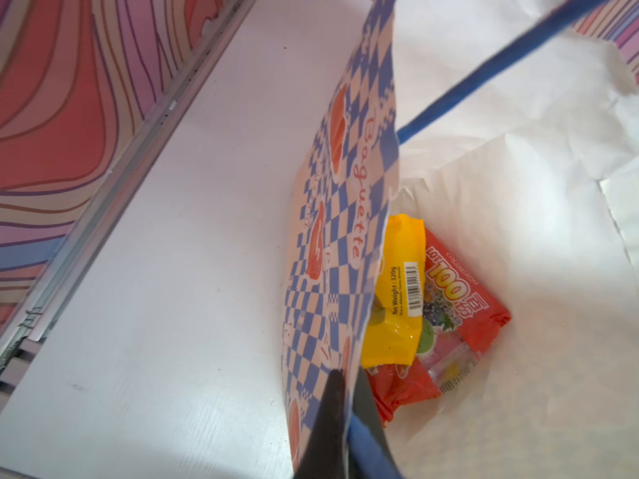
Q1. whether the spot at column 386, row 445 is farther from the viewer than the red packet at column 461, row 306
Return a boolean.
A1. False

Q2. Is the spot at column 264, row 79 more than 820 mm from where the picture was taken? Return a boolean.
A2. False

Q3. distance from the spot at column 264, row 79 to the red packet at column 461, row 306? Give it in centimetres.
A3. 37.7 cm

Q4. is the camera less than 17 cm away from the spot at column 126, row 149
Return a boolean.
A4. False

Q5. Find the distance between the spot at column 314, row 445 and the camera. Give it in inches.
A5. 2.5 in

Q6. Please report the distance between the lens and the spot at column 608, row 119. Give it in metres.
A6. 0.130 m

